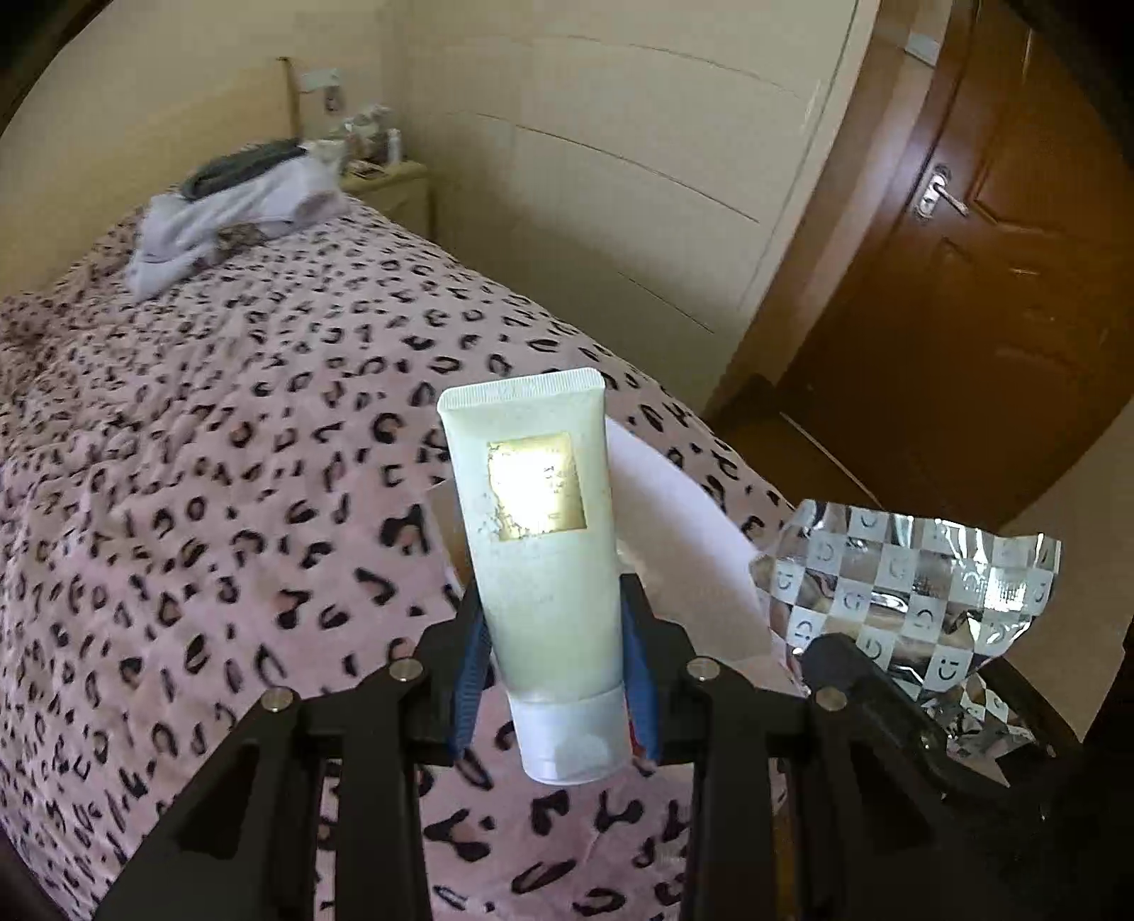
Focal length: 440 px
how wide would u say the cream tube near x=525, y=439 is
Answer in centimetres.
3.4 centimetres.
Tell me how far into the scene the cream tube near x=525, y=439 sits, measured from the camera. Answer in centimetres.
10.9 centimetres.
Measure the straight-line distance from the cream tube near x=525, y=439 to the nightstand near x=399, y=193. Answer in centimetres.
163.5 centimetres.
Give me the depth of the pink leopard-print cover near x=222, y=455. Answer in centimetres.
36.9 centimetres.
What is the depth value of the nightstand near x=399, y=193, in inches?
50.1 inches.
